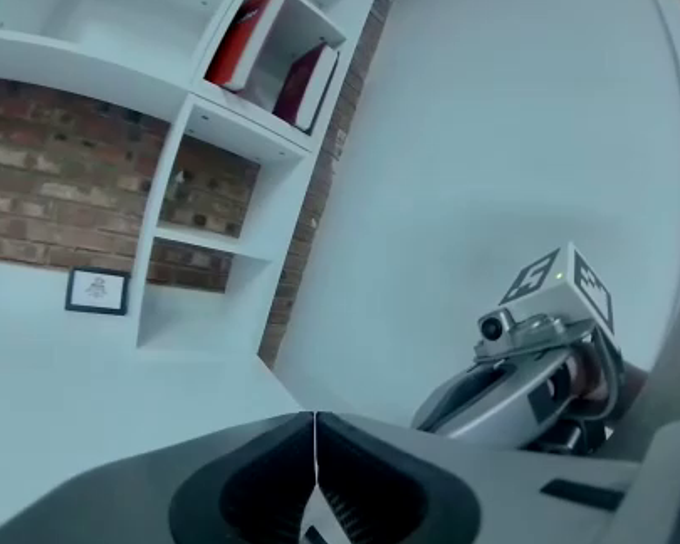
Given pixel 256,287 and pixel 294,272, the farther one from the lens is pixel 294,272.
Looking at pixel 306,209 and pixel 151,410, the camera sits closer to pixel 151,410.
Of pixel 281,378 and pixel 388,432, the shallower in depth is pixel 388,432.
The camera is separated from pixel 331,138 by 0.933 metres.
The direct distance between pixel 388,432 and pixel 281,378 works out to 1.036 metres.
